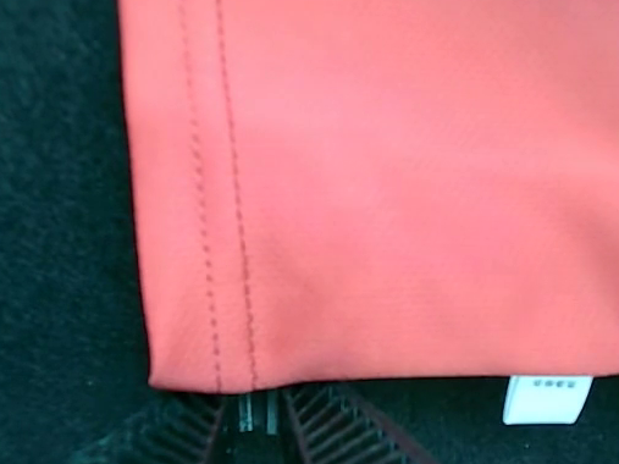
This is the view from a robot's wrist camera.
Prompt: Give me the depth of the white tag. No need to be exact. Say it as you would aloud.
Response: five inches

